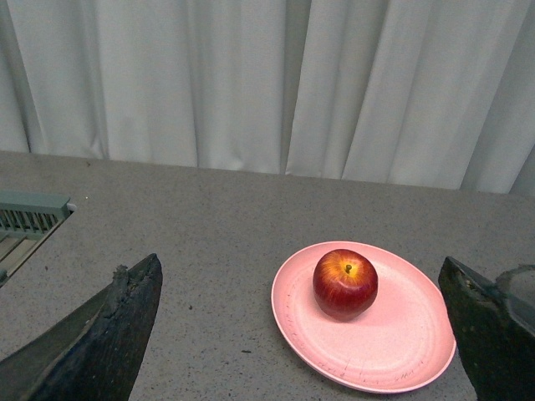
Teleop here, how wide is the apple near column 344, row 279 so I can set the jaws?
3.1 in
